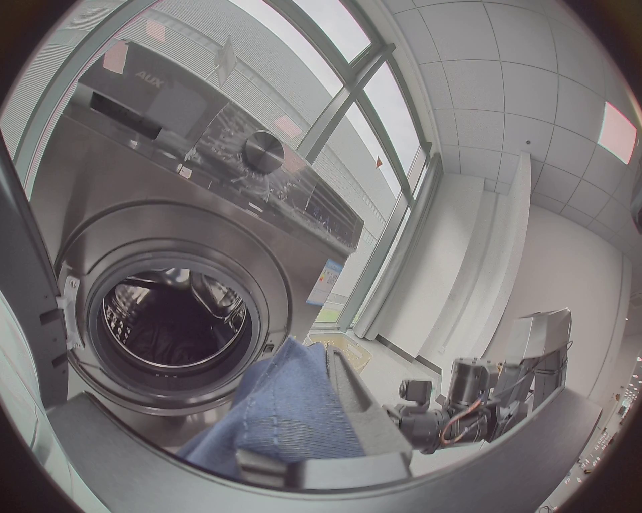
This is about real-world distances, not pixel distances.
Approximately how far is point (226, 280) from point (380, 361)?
1959 mm

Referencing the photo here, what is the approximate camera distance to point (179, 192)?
168mm

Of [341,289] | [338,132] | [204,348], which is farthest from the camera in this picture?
[341,289]

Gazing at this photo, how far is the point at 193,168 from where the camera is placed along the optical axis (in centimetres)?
16.6

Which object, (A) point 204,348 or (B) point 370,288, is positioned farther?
(B) point 370,288

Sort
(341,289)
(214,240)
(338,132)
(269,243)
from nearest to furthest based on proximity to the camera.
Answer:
1. (214,240)
2. (269,243)
3. (338,132)
4. (341,289)

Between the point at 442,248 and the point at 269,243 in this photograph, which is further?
the point at 442,248

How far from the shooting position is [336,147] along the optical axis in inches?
47.31

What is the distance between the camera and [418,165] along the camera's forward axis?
6.809 feet

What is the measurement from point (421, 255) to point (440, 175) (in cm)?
137.5

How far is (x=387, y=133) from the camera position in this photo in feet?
4.689

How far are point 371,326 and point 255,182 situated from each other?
2.302m

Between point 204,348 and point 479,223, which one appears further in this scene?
point 479,223

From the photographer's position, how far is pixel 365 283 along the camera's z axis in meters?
2.048

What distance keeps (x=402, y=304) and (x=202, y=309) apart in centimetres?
237.1

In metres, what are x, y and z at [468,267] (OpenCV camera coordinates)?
(2.113, 0.159, 2.022)

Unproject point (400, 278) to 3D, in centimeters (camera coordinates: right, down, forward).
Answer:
(104.0, 29.9, 214.8)

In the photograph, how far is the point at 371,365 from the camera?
1490 millimetres

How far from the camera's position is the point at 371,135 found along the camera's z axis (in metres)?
1.390

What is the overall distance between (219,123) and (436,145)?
2986mm

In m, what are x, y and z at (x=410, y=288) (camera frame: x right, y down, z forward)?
(1.247, 0.447, 2.231)

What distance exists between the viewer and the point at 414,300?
85.27 inches

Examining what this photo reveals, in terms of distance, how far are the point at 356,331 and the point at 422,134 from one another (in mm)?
2885
